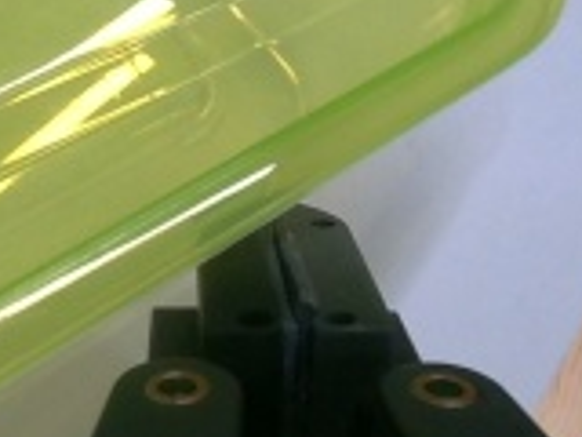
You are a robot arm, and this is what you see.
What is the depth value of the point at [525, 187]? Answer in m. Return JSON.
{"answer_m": 0.168}
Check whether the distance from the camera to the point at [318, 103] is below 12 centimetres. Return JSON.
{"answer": false}
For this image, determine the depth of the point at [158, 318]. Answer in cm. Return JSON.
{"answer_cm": 9.0}
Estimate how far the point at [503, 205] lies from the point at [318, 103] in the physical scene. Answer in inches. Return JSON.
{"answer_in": 1.7}
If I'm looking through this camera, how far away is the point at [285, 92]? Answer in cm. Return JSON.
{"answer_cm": 15.4}
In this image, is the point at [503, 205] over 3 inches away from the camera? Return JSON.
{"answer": true}
